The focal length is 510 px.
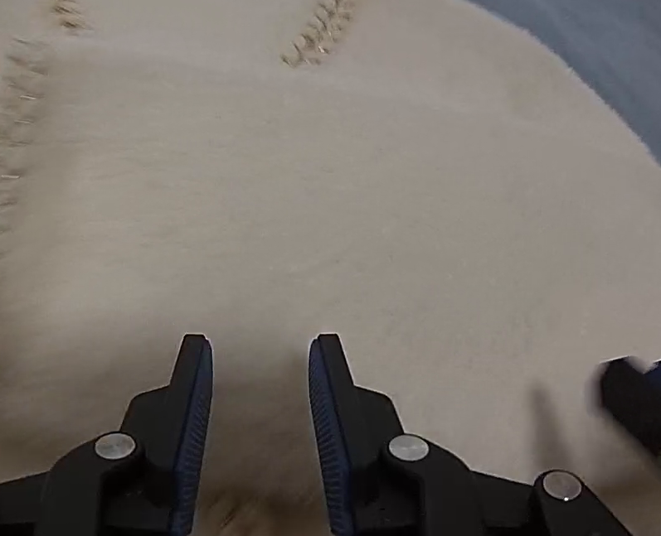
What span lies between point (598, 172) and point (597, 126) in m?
0.04

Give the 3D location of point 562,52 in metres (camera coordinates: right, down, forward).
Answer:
(0.169, -0.145, 0.309)

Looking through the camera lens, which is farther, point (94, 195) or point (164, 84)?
point (164, 84)

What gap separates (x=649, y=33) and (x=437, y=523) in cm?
53.7

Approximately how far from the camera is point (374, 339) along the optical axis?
164mm

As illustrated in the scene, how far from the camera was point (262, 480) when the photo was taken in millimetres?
133

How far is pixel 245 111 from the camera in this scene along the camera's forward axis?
18.7 centimetres

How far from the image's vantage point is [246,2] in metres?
0.22

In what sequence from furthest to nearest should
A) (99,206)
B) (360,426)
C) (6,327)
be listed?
(99,206) → (6,327) → (360,426)

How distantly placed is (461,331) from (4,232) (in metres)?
0.16

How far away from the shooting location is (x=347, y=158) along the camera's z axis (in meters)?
0.19

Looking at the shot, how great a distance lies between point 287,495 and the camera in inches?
5.27

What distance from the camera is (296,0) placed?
0.23 m

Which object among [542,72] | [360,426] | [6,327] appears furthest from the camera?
[542,72]

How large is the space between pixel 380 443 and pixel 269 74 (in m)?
0.16

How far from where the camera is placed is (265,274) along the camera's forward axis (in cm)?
16.0

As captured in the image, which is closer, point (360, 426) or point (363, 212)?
point (360, 426)

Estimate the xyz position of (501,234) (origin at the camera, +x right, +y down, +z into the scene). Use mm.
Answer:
(71, -12, 203)

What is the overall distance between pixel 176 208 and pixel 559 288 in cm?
15.7

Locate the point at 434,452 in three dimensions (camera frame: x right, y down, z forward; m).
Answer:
(0.018, 0.030, 0.079)

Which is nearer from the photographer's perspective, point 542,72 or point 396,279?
point 396,279

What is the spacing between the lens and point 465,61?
0.24 m

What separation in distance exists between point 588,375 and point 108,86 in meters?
0.22
